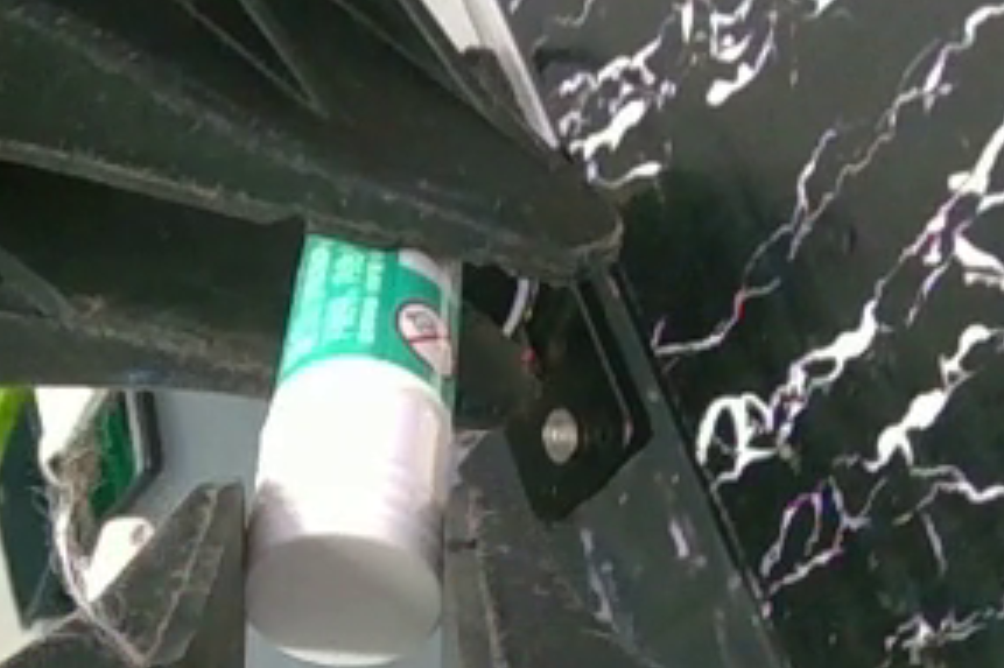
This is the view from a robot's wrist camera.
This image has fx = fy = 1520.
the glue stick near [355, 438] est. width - 0.8 inches
